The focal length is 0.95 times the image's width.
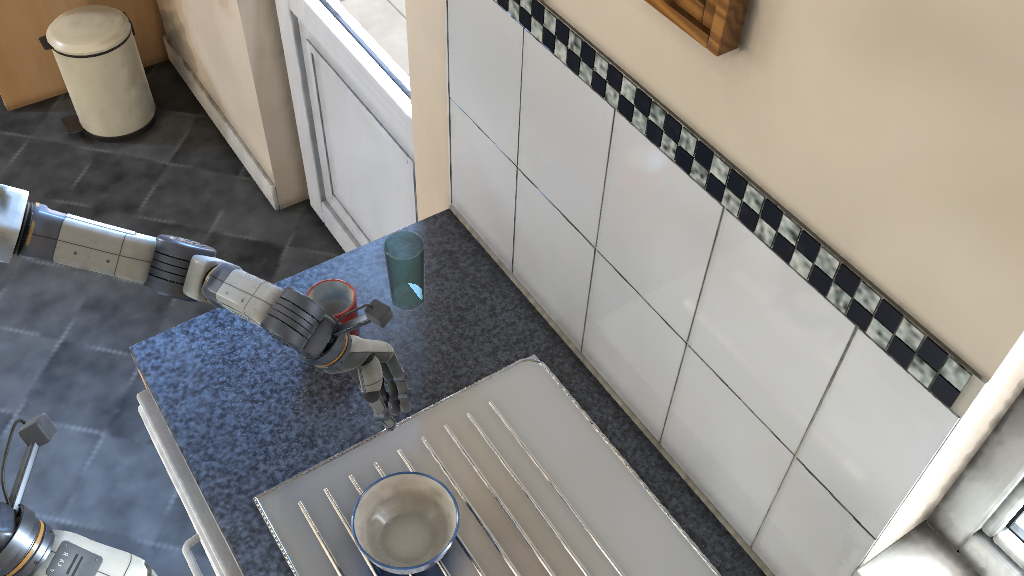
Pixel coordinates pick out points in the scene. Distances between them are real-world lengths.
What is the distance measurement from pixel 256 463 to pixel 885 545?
85.9 cm

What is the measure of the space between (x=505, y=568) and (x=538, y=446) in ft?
0.653

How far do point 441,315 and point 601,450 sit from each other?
1.172ft

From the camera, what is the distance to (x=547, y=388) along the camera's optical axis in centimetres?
152.2

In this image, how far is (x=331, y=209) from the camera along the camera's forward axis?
2.896 meters

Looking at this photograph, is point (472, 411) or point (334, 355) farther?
point (472, 411)

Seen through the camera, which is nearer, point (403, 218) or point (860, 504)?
point (860, 504)

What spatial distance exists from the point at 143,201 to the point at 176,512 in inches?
44.03

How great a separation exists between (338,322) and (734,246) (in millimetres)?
475

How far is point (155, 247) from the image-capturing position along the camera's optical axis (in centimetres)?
130.6

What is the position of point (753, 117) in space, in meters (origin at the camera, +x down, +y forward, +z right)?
(-0.174, 0.995, 0.246)

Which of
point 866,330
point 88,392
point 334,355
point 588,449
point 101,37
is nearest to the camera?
point 866,330

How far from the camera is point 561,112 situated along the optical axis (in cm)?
130.6

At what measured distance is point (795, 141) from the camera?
3.140ft

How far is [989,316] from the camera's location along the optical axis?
841mm

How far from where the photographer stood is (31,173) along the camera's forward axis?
10.221ft

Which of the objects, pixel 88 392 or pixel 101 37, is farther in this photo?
pixel 101 37

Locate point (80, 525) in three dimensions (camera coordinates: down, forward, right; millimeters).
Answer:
(567, 2330, -1030)

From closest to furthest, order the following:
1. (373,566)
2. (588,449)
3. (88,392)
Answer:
1. (373,566)
2. (588,449)
3. (88,392)

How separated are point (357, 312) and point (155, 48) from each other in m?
2.353

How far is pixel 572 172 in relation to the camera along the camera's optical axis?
134.7 centimetres

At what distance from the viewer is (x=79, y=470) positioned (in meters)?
2.426

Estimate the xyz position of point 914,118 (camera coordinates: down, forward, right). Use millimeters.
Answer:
(-143, 823, 339)
